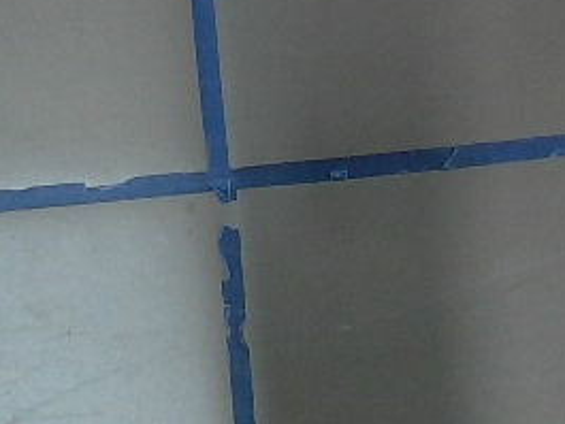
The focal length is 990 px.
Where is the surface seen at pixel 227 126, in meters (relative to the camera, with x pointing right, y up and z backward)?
(-0.025, 0.037, -0.436)

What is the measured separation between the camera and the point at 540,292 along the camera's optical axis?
457mm

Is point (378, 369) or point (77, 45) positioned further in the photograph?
point (378, 369)

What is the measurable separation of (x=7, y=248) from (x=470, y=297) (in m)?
0.210

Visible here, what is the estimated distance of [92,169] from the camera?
43.4 centimetres

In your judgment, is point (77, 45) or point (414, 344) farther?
point (414, 344)

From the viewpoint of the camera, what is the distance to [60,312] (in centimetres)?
44.0

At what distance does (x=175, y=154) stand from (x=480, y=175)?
0.441ft

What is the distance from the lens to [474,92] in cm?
44.4

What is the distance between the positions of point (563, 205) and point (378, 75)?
0.331ft

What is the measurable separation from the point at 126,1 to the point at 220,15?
0.041m

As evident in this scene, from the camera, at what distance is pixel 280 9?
432 millimetres

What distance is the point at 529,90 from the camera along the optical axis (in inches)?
17.54

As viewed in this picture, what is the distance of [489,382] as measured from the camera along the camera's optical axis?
0.460m

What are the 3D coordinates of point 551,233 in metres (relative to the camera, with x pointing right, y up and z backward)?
(0.118, -0.010, -0.454)

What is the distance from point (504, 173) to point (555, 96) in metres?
0.039

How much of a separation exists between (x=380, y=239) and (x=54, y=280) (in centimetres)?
14.8

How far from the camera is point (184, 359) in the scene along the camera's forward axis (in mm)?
447

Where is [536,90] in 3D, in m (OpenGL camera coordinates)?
(0.109, 0.052, -0.446)

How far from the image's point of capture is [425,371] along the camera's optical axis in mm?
457
